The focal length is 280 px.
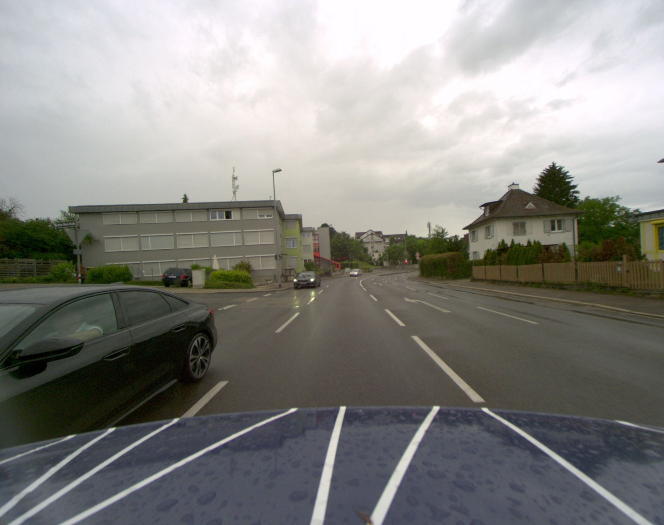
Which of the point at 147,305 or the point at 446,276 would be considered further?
the point at 446,276

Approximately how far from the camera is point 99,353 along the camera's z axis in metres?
2.62

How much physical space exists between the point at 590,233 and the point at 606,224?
93.6 inches

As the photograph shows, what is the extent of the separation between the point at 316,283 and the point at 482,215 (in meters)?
24.8

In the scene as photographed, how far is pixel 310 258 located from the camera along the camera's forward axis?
62.2 m

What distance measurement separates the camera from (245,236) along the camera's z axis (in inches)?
1396

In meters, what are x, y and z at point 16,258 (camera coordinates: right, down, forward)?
(-30.59, -0.30, 28.32)

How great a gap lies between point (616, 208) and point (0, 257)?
6859 cm

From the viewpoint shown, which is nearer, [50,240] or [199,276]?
[199,276]

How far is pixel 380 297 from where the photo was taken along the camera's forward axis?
14.8 meters

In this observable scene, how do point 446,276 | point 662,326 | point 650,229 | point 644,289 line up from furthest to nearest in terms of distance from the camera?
point 446,276 → point 650,229 → point 644,289 → point 662,326

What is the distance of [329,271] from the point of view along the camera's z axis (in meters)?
60.8

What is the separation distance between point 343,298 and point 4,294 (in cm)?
1906

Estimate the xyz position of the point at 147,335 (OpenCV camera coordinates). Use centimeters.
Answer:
(-237, 95, 366)

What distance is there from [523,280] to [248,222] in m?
30.0

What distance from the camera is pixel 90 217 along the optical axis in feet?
111

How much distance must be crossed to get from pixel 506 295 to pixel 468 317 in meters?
6.46

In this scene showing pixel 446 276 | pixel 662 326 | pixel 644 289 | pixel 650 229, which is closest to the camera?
pixel 662 326

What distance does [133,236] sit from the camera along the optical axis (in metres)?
34.2

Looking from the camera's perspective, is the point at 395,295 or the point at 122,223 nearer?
the point at 395,295

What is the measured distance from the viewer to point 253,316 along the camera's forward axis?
33.2 feet

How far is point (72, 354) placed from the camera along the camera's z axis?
2477 millimetres

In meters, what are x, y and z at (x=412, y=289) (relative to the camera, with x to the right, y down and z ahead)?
(5.63, 1.91, 18.93)
